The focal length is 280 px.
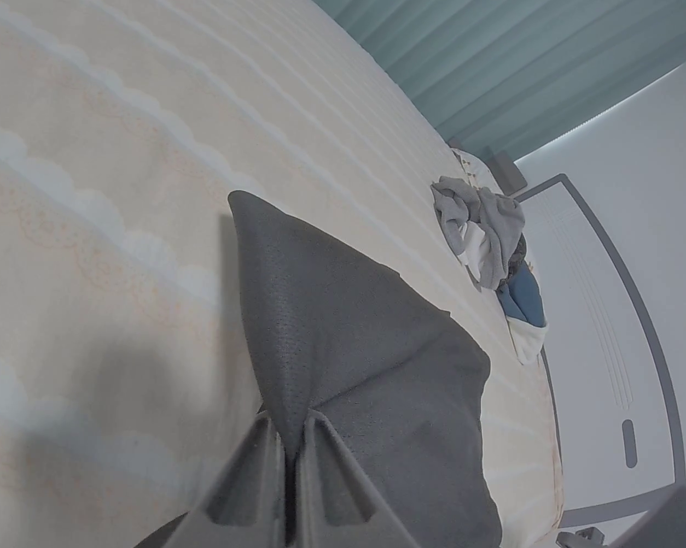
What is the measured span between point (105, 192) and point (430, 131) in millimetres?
1168

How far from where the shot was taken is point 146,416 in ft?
0.260

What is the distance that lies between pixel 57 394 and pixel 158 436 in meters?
0.039

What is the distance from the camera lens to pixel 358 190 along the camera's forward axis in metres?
0.279

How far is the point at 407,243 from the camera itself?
323 millimetres

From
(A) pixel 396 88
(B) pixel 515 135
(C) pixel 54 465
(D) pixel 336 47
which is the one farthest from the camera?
(B) pixel 515 135

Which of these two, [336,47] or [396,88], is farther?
[396,88]

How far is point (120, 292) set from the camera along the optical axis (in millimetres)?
87

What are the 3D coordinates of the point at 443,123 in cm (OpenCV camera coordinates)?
(60.0, -84.3, 149.8)

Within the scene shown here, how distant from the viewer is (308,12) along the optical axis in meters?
0.598

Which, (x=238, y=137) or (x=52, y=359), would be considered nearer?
(x=52, y=359)

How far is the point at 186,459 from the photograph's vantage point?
0.084 metres

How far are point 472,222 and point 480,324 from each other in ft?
0.682

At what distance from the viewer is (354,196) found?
10.54 inches

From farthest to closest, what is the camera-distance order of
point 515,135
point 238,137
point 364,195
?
point 515,135
point 364,195
point 238,137

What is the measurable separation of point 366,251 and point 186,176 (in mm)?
156

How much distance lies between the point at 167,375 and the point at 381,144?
0.420 metres

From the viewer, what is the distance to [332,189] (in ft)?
0.790

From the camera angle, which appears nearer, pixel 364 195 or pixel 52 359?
pixel 52 359

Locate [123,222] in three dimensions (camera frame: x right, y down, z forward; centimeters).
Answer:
(-9.2, -2.2, 9.6)

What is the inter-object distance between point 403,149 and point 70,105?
0.514m

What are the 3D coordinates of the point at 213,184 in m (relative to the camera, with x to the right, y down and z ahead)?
(-0.071, -0.050, 0.143)

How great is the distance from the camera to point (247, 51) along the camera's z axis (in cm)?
23.7
